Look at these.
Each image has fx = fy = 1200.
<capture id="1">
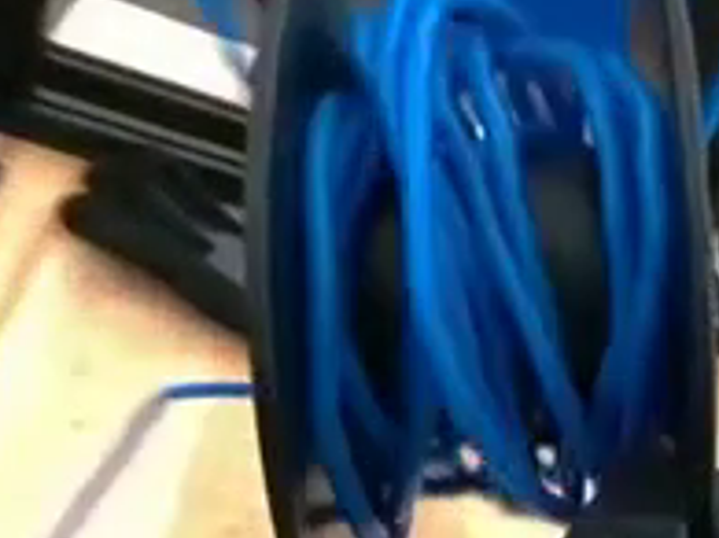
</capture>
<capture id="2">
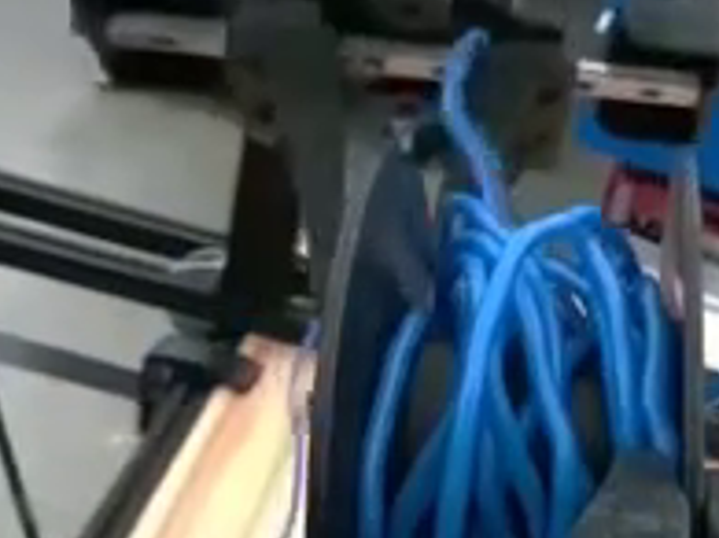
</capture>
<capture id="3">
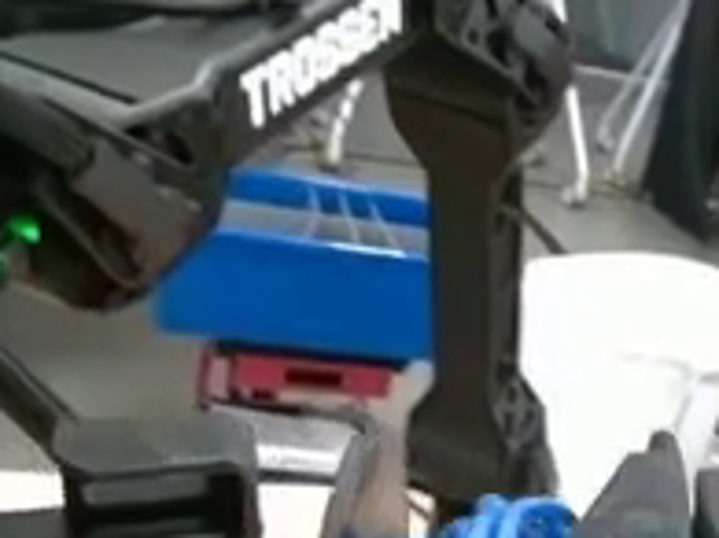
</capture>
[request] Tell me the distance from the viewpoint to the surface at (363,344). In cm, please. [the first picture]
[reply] 11.8
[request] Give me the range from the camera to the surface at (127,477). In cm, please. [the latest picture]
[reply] 24.3
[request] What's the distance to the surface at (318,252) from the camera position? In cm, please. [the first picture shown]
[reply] 11.6
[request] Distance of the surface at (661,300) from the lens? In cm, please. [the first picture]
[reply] 10.9
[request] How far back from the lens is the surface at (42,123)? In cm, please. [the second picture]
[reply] 248.7
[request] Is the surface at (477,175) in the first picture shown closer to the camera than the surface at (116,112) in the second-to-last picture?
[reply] Yes.
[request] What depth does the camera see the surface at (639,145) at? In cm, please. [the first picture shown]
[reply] 11.3
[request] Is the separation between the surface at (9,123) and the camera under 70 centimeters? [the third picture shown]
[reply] Yes.
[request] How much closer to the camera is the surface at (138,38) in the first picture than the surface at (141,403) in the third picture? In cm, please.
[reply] 184.0
